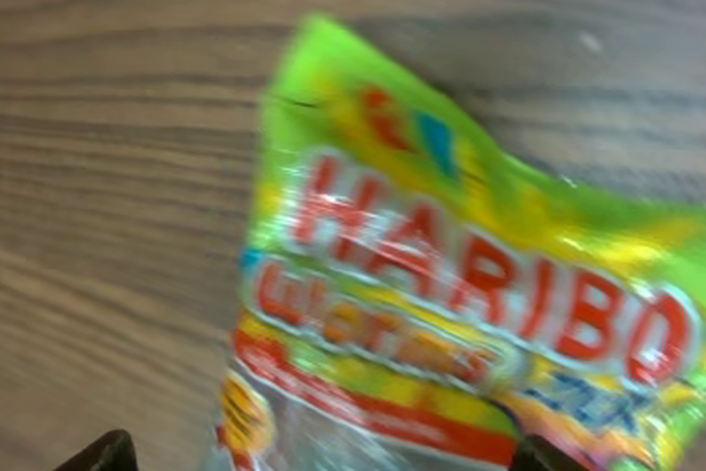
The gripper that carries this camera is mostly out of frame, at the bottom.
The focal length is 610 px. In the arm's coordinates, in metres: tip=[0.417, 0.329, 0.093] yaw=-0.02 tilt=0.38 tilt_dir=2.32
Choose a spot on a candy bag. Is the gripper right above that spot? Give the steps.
Candy bag: pixel (484, 303)
Spot straight below the gripper: (385, 344)
Gap right in the picture ≈ 0.024 m
Gap up in the picture ≈ 0.010 m
Picture right, in the arm's axes = (cos(yaw), sin(yaw)) = (cos(-0.02), sin(-0.02)) = (1.000, -0.020)
Picture up, in the arm's axes = (-sin(yaw), cos(yaw)) = (0.020, 1.000)
Move = gap right × picture right + gap up × picture up = 0.024 × (1.000, -0.020) + 0.010 × (0.020, 1.000) = (0.024, 0.010) m
Goal = tip + move = (0.417, 0.329) + (0.024, 0.010) = (0.441, 0.339) m
Length of the move = √(0.024² + 0.010²) = 0.026 m
Lined up (within 0.02 m)? 0.026 ≥ 0.02, so no
